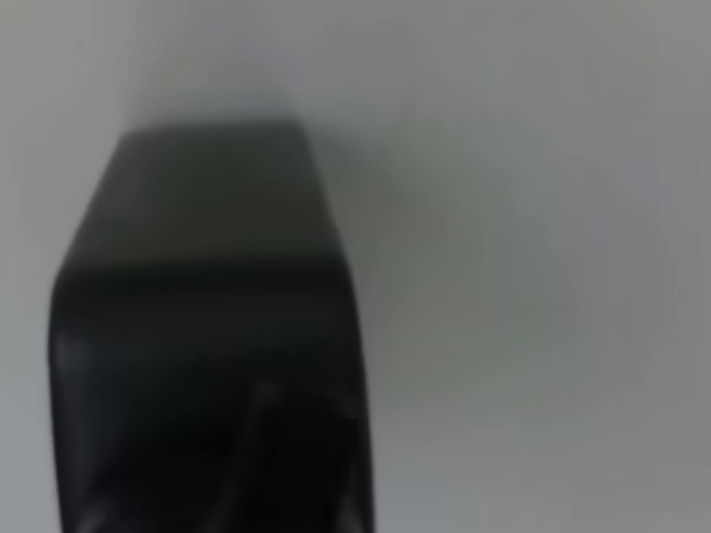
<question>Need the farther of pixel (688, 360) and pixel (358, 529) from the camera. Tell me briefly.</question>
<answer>Farther: pixel (688, 360)</answer>
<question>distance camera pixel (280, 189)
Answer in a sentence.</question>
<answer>It's 17.5 cm away.</answer>
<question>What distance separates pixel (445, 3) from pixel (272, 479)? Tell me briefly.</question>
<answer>Best guess: 12.6 cm.</answer>
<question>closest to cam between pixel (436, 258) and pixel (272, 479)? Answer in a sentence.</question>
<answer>That would be pixel (272, 479).</answer>
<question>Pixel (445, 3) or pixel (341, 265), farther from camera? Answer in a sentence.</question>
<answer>Pixel (445, 3) is further away.</answer>
